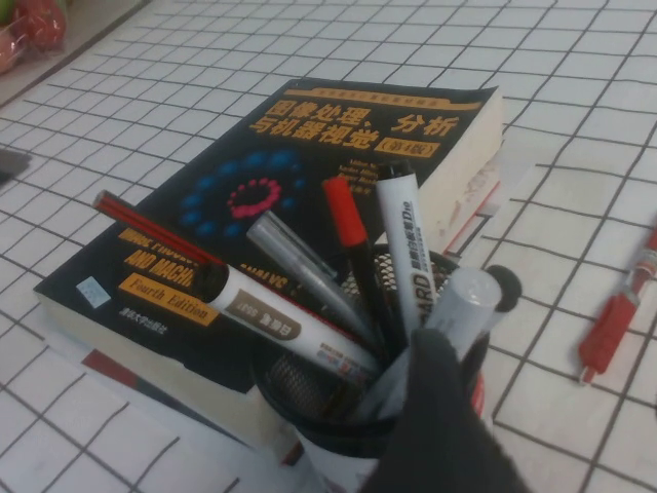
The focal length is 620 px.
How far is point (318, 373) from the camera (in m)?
0.280
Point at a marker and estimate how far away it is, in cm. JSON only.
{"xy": [397, 182], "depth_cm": 23.2}
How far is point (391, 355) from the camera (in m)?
0.262
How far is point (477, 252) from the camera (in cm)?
38.9
